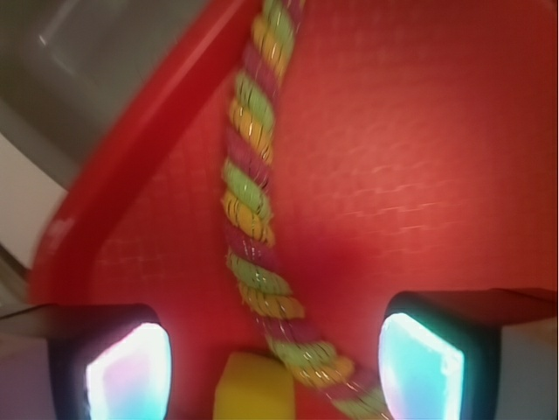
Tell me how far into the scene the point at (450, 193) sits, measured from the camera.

11.1cm.

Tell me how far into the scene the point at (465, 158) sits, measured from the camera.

11.0cm.

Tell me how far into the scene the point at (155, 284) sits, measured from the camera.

11.7cm.

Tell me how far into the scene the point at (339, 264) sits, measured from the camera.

11.3cm.

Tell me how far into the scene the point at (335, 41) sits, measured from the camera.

11.0cm.

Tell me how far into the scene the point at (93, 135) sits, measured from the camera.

12.2cm.

